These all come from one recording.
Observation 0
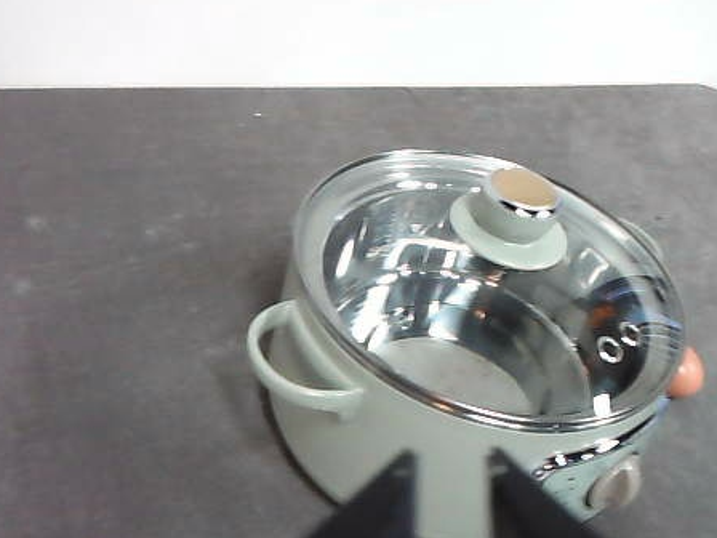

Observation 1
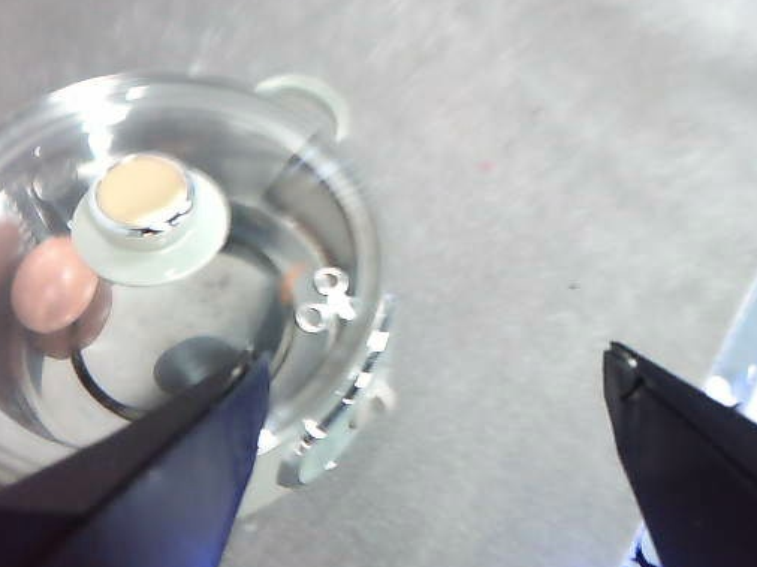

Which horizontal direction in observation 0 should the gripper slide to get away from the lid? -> left
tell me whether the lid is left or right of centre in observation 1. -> left
